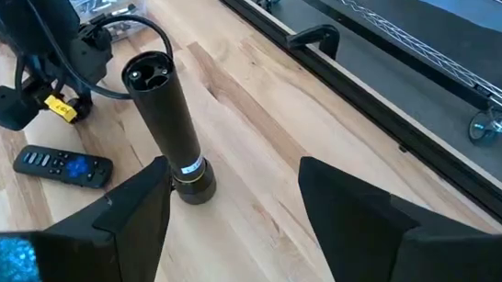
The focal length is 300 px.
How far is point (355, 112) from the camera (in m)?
0.398
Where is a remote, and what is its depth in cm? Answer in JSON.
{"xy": [74, 168], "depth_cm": 38.1}
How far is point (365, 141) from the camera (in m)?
0.371
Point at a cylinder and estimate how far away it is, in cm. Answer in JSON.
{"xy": [150, 74], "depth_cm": 20.8}
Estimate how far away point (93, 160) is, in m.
0.386
